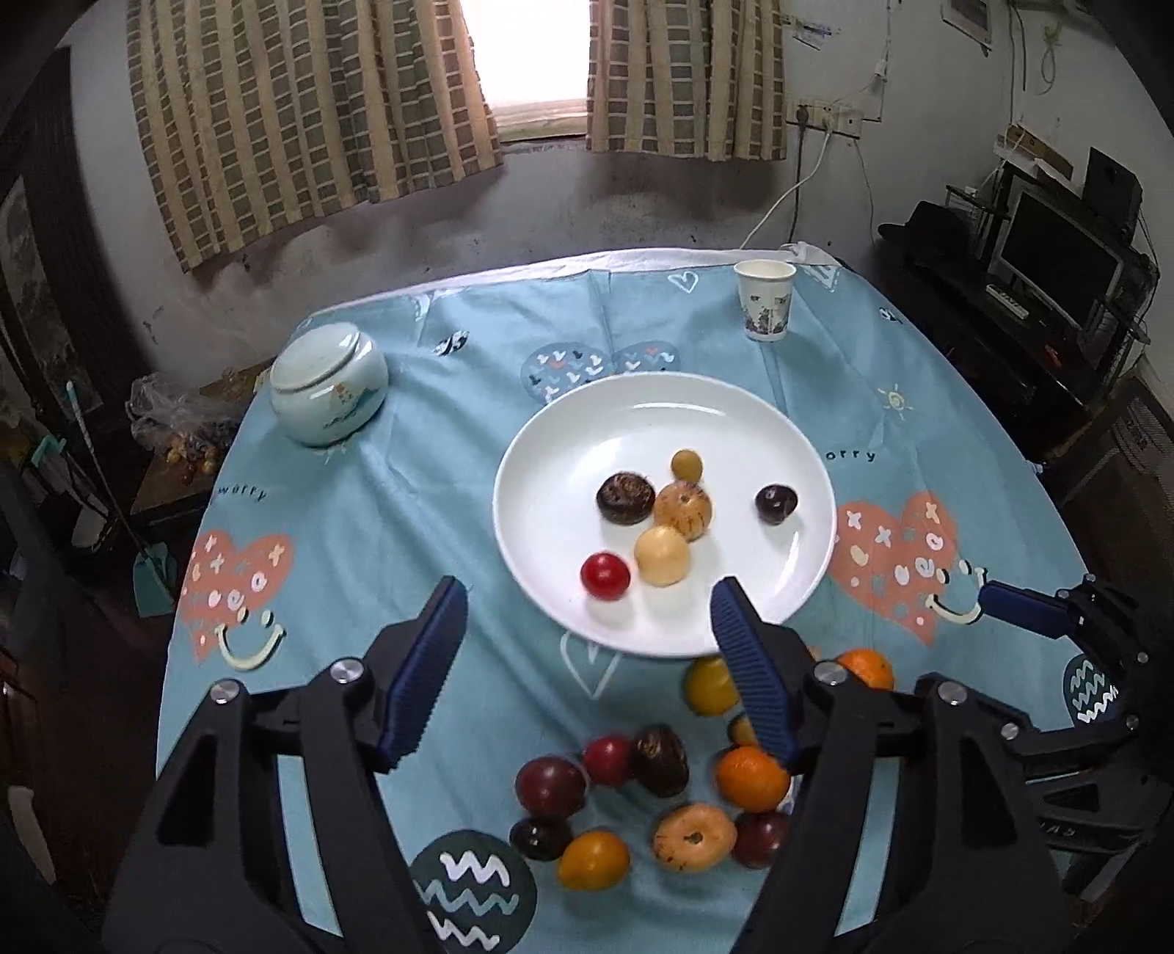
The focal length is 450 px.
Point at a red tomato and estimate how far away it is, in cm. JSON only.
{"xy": [605, 574], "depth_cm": 28.1}
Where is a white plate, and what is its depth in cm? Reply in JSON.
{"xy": [629, 422], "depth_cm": 39.6}
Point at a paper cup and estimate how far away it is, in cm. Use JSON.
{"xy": [764, 282], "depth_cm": 43.0}
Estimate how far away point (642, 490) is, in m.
0.328
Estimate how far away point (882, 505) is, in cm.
32.9
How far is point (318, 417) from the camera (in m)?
0.381
